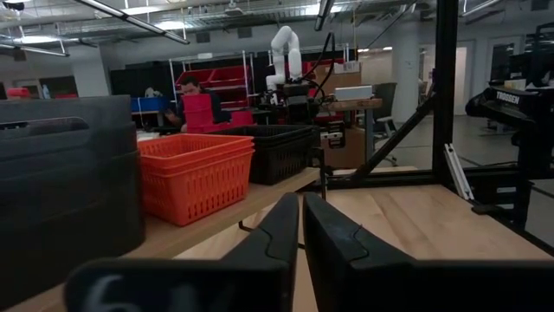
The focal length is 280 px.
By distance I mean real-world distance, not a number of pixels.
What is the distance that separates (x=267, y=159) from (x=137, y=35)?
18.018ft

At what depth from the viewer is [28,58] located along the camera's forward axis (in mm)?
4665

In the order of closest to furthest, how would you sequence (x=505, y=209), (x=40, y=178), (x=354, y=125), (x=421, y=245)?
(x=40, y=178) → (x=421, y=245) → (x=505, y=209) → (x=354, y=125)

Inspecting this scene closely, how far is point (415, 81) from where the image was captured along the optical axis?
16.503 feet

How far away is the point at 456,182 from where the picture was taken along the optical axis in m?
0.672

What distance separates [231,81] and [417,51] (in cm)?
341.8

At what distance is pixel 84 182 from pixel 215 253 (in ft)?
1.069

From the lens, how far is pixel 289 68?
230.8cm

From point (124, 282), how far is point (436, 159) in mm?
848

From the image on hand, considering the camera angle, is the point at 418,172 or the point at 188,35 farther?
the point at 188,35

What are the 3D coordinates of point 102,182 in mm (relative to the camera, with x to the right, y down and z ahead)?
(-132, 18, 208)

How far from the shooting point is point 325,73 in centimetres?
281.7

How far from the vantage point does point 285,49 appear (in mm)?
2373

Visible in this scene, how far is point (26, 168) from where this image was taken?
0.175 m

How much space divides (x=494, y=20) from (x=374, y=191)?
18.728 ft

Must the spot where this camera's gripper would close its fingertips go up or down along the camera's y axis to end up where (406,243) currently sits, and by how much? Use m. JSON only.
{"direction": "down", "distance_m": 0.128}

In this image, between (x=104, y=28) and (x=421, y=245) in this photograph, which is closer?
(x=421, y=245)

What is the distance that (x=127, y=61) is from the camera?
494.2 cm

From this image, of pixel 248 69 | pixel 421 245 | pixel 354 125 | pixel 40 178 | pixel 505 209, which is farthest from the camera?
pixel 248 69

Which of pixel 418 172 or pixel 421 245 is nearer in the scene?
pixel 421 245

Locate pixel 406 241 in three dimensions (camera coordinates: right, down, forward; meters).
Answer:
(0.225, 0.146, 0.492)

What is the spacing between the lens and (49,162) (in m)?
0.183

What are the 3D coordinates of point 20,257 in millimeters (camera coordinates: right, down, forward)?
(-165, 63, 177)

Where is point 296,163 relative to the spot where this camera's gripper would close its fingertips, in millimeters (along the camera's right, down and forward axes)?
(15, -12, 287)

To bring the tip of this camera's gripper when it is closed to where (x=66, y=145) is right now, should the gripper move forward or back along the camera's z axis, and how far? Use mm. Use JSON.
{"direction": "forward", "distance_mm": 80}

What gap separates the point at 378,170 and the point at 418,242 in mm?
388

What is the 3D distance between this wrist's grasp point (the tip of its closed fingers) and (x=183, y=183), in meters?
0.183
